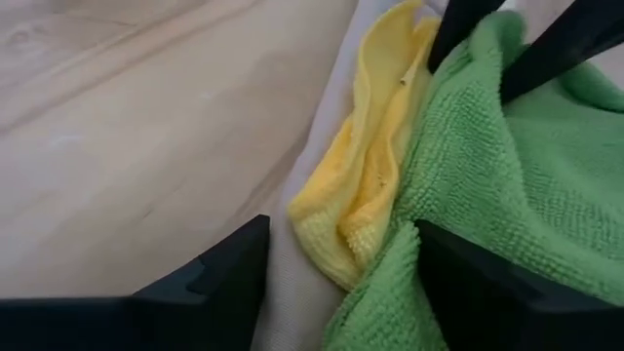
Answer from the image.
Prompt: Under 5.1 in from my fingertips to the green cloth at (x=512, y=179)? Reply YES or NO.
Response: YES.

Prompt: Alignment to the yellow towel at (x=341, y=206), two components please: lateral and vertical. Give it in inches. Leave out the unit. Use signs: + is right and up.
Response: (-0.1, 0.5)

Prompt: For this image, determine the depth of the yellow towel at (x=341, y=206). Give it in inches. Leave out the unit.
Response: 3.9

